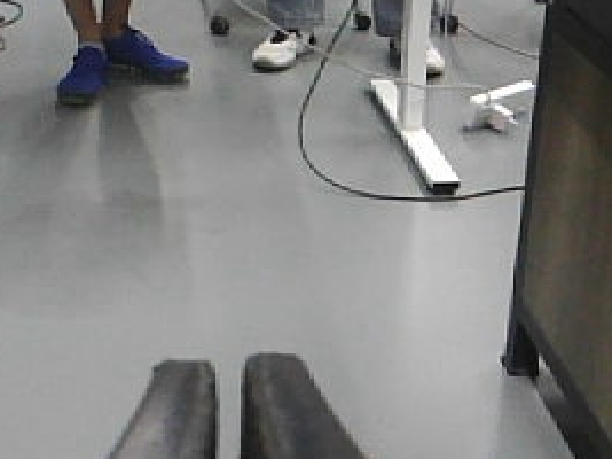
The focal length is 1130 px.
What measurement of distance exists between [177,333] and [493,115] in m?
1.192

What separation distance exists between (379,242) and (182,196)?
444 mm

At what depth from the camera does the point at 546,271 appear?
166.9cm

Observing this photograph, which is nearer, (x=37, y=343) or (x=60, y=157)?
(x=37, y=343)

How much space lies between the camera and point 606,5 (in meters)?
1.286

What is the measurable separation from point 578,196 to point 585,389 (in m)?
0.255

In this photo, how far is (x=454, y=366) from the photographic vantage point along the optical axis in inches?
74.08

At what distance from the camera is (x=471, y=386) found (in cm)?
183.1

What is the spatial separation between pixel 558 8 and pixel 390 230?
834 mm

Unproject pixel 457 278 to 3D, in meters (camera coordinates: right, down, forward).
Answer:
(0.277, 0.090, 2.140)

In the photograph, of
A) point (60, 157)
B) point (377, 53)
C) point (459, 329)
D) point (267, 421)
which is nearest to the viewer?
point (267, 421)

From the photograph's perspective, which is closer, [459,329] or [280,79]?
[459,329]

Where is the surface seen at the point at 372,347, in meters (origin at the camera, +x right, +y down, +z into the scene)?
(0.108, 0.196, 1.919)

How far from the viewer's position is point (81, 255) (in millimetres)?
2155

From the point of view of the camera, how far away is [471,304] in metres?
2.065

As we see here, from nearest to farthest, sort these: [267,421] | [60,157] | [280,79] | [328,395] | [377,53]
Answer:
1. [267,421]
2. [328,395]
3. [60,157]
4. [280,79]
5. [377,53]

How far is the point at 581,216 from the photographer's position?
152.6 cm

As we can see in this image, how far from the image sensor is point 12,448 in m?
1.637

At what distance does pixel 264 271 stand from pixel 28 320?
0.449 metres

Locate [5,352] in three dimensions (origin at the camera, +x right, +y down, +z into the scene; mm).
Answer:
(-493, 202, 1850)

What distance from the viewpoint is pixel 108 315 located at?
1966 mm

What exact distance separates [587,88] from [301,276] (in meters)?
0.794

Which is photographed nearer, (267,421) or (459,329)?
(267,421)
